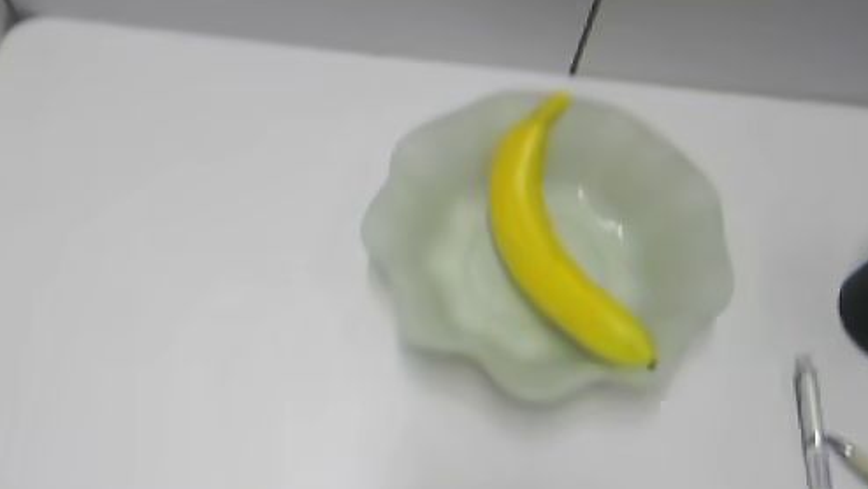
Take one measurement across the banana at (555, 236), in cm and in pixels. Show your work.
Real size ≈ 15.4 cm
Endpoints: (516, 124), (596, 354)
Apparent size = √((596 - 516)² + (354 - 124)²) = 244 px
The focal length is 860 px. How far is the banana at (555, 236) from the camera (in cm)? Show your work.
Depth = focal length · real size / apparent size = 860 · 15.4 / 244 = 54.3 cm
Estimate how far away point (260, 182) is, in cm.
56.3
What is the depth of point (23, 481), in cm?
48.0
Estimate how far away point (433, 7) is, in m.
0.569
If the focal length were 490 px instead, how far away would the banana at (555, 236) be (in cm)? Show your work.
Depth = focal length · real size / apparent size = 490 · 15.4 / 244 = 30.9 cm
